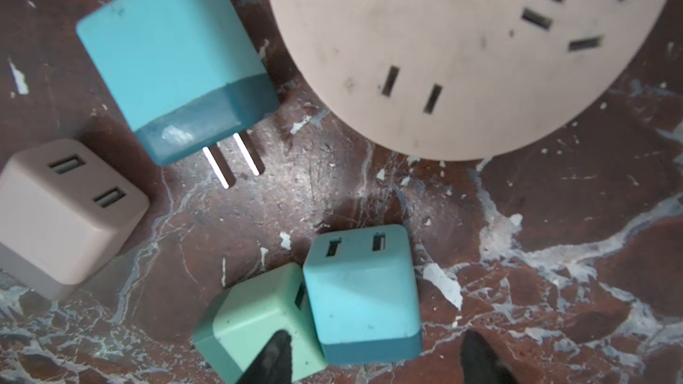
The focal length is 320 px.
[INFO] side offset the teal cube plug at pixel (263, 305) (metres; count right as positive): -0.04
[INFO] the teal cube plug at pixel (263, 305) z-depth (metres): 0.13
